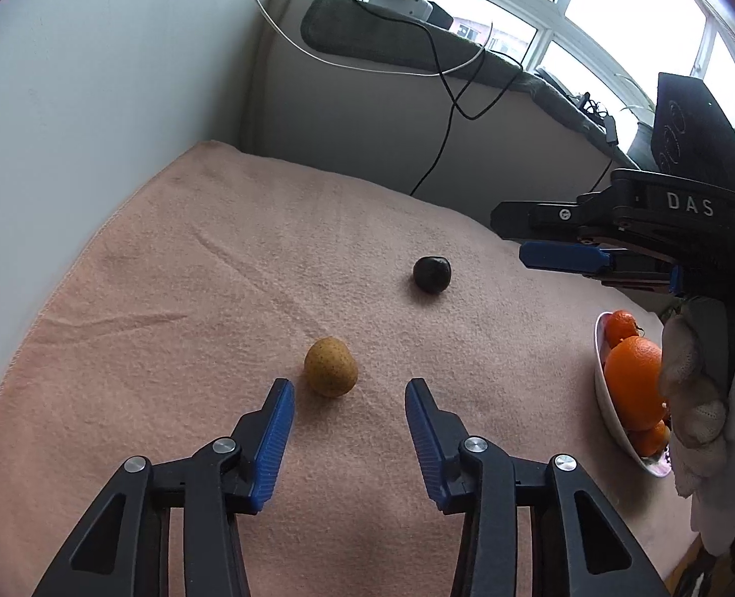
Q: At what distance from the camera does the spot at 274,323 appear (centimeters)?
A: 15.9 centimeters
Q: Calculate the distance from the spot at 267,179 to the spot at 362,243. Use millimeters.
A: 106 millimeters
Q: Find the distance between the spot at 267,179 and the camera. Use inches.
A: 9.6 inches
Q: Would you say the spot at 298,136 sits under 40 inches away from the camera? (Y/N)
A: Y
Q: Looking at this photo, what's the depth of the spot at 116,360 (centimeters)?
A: 11.1 centimeters
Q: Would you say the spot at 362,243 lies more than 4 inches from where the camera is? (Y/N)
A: Y
